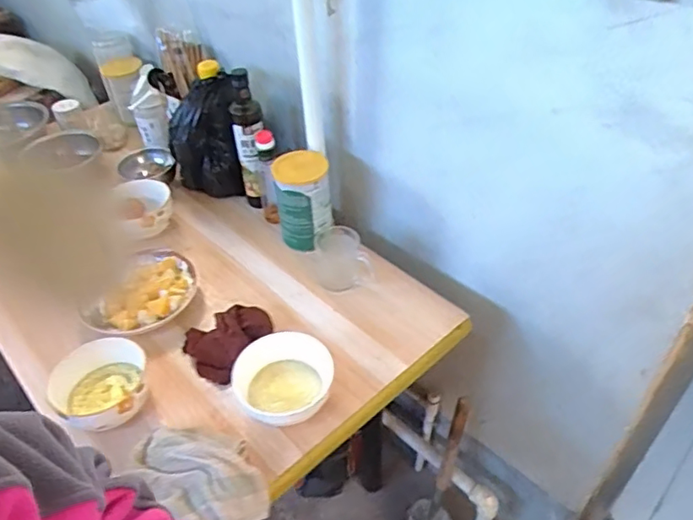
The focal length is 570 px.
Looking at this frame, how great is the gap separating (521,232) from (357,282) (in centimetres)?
27.6

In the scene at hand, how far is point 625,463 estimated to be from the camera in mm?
1152

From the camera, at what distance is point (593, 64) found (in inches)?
27.84

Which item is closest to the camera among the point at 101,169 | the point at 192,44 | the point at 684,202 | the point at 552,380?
the point at 684,202

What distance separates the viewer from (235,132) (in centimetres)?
101.7

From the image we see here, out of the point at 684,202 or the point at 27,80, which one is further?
the point at 27,80

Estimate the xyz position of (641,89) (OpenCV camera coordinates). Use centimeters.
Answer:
(34.6, -20.1, 67.9)

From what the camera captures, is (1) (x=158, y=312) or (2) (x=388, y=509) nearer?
(1) (x=158, y=312)

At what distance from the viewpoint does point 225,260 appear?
1.059 metres

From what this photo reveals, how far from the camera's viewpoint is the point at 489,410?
1179mm

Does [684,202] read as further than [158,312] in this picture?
No

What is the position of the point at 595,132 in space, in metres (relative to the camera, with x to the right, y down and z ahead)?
(0.321, -0.164, 0.745)

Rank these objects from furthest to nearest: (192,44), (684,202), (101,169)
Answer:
1. (101,169)
2. (192,44)
3. (684,202)

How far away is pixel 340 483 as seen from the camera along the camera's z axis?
1411 millimetres

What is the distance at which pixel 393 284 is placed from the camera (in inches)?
38.10

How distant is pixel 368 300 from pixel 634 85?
49.8 cm

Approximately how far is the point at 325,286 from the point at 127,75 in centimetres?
66.2

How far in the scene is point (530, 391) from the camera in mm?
1080

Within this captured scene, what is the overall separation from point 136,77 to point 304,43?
43.0 centimetres

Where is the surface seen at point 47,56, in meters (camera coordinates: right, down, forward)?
(-0.701, -0.478, 1.341)

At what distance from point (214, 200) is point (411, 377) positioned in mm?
558

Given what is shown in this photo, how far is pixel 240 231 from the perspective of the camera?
108.1 centimetres

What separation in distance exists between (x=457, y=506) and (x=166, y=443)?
930 mm
